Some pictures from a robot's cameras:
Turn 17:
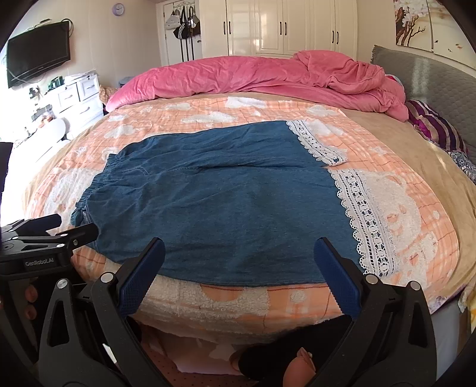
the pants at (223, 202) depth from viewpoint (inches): 9.8
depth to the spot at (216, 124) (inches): 19.3
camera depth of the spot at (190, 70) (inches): 30.8
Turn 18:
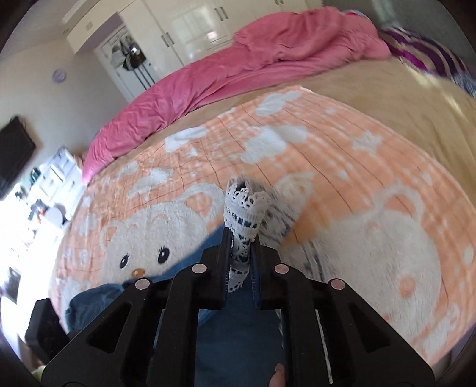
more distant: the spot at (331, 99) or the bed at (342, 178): spot at (331, 99)
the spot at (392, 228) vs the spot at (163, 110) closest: spot at (392, 228)
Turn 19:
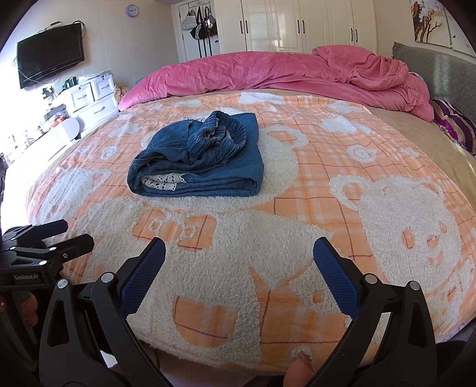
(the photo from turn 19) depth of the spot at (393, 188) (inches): 7.7
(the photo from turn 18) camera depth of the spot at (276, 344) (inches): 4.9
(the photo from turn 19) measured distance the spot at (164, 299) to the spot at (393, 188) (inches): 12.4
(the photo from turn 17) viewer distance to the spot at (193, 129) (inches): 18.7
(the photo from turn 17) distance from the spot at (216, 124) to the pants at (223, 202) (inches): 12.5
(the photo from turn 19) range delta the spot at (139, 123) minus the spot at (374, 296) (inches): 18.4
